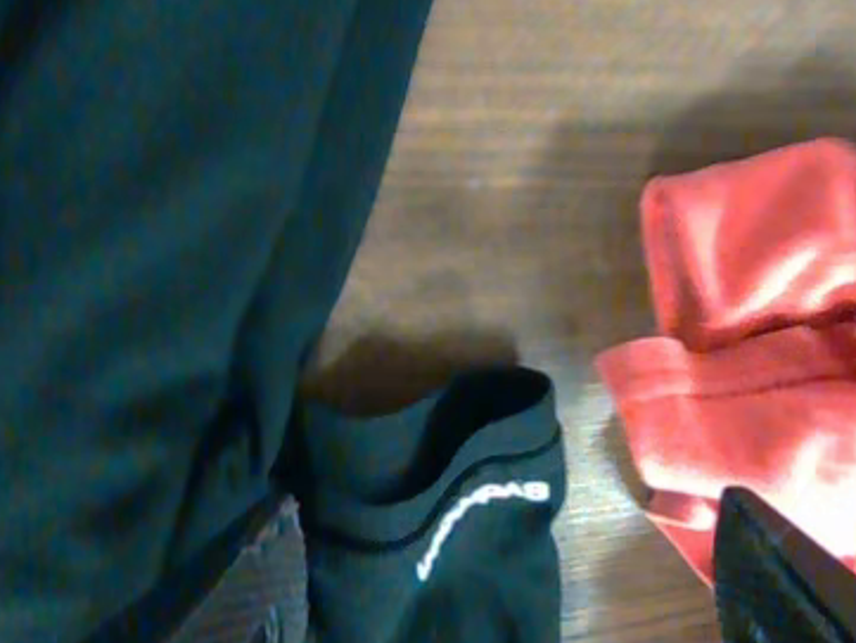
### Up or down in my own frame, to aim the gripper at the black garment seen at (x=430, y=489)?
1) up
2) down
2

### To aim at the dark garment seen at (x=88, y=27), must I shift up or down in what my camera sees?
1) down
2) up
2

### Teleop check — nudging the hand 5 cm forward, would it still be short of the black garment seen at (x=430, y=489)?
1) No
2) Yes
2

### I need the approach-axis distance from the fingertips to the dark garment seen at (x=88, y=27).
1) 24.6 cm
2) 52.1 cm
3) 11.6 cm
3

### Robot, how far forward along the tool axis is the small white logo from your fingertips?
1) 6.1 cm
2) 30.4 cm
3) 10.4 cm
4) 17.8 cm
3

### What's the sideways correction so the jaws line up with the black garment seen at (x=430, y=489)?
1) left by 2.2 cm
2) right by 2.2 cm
1

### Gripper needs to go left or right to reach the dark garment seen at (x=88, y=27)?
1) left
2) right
1

